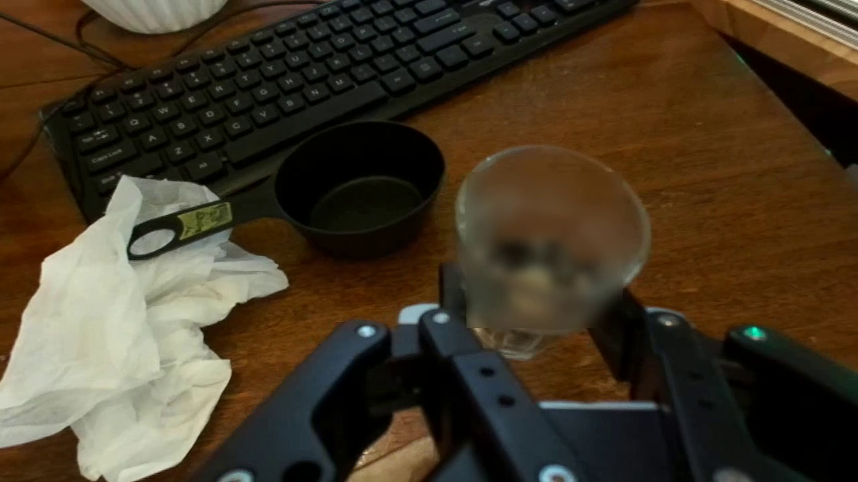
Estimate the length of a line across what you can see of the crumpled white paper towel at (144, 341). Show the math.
Real span ≈ 9.8 cm
Opposite edges: (39, 280), (225, 389)
Span in the image = sqrt((225 - 39)^2 + (389 - 280)^2) = 216 px
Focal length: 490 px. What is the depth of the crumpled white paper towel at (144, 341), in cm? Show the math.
Depth = focal length * real span / span in the image = 490 * 9.8 / 216 = 22.2 cm
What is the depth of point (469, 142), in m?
0.332
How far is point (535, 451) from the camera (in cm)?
7.4
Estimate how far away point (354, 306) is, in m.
0.262
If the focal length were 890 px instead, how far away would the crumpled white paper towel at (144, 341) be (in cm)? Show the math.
Depth = focal length * real span / span in the image = 890 * 9.8 / 216 = 40.4 cm
